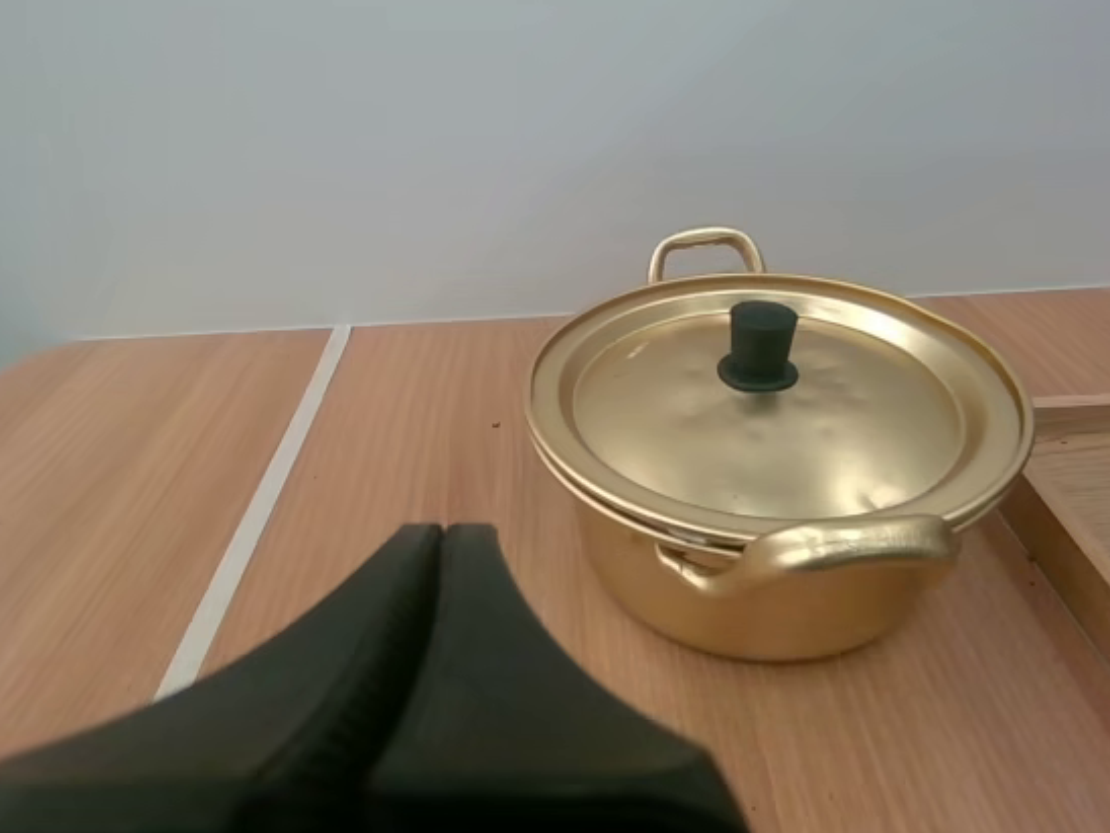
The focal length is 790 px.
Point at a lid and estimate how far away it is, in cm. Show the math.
Pixel: (730, 408)
Opposite edges: (566, 326), (993, 501)
Size in pixels = sqrt((993 - 566)^2 + (501 - 326)^2) = 461 px
Physical size: about 16.9 cm
Distance = focal length * physical size / size in pixels = 790 * 16.9 / 461 = 29.0 cm
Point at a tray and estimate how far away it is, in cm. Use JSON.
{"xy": [1086, 509], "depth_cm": 30.3}
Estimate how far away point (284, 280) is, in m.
0.496
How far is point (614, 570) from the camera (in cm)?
26.7
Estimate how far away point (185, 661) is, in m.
0.282
